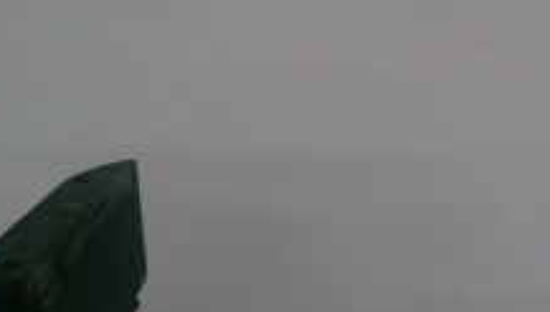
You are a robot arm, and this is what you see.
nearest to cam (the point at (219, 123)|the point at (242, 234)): The point at (242, 234)
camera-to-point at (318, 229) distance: 6.6 inches
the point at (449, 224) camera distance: 6.9 inches
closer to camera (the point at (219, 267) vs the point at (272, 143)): The point at (219, 267)
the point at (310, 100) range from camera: 8.1 inches
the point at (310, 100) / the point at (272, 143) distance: 1.1 inches
